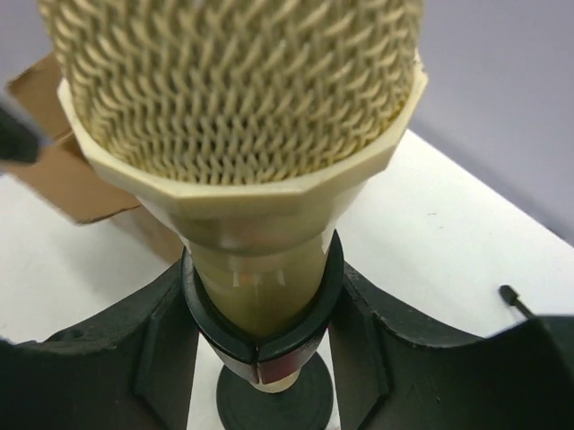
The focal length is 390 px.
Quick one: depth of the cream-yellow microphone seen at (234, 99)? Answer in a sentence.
Measured from the camera, the cream-yellow microphone seen at (234, 99) is 0.048 m away.
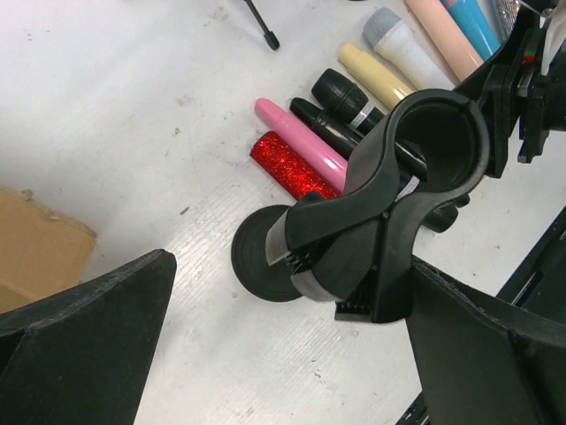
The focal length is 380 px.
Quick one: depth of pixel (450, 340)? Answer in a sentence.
Measured from the camera, pixel (450, 340) is 0.096 m away.
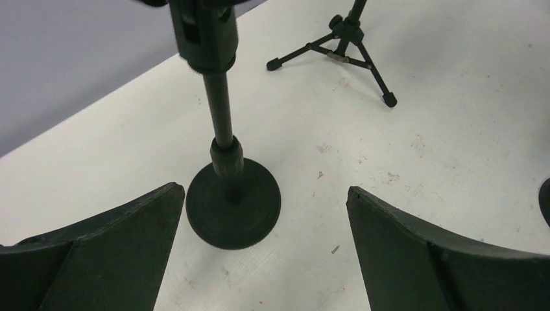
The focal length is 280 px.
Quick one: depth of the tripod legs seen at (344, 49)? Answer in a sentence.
Measured from the camera, the tripod legs seen at (344, 49) is 0.415 m away.
